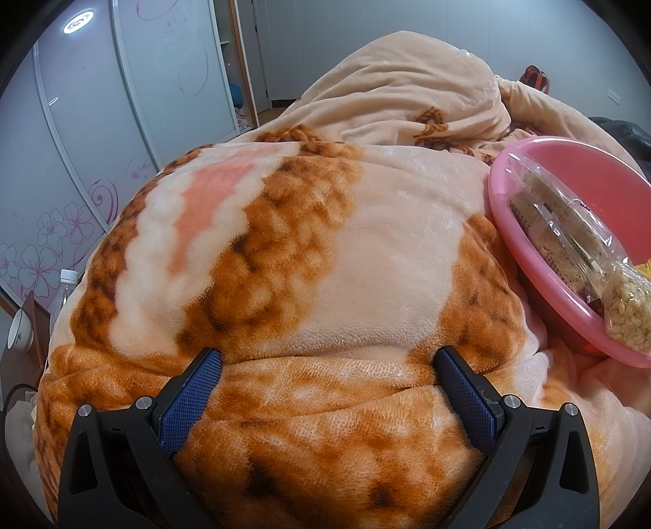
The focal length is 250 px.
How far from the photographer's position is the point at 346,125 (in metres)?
0.293

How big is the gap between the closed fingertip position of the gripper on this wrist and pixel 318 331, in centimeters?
3.0

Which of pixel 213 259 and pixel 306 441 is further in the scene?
pixel 213 259

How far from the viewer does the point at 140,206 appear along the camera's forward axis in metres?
0.137

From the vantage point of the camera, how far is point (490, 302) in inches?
4.99

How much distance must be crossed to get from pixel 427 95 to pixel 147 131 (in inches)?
67.06

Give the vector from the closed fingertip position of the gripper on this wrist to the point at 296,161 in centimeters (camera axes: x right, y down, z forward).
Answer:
(-2.0, -10.8, 1.9)

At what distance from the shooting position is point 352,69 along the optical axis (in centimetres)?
29.7

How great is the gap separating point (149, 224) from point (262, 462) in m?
0.143

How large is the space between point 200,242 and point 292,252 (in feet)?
0.164

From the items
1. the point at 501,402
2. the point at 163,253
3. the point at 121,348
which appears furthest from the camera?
the point at 163,253

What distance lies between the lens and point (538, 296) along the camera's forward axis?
15.6 centimetres

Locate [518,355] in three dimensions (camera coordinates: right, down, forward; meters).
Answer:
(0.116, 0.050, 0.113)

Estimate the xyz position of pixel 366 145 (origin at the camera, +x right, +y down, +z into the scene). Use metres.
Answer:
(0.034, -0.112, 0.198)

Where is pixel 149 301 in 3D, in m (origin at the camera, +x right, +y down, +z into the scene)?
(-0.091, 0.014, 0.104)

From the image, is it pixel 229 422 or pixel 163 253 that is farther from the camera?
pixel 163 253

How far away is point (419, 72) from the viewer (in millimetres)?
268

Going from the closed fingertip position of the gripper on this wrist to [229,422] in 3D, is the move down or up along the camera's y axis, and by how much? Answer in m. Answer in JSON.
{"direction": "down", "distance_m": 0.018}

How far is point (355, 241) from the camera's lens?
0.397 ft

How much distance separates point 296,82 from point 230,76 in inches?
44.01

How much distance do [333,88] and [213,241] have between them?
0.333 metres

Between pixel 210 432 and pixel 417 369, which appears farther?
pixel 417 369

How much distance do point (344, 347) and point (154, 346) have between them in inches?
3.51

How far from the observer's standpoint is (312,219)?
12.5cm

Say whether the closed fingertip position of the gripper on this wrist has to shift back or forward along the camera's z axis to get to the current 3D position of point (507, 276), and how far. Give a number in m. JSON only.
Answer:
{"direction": "forward", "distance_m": 0.034}

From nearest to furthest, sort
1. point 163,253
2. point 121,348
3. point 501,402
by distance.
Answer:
point 501,402
point 121,348
point 163,253

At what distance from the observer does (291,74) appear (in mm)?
2217
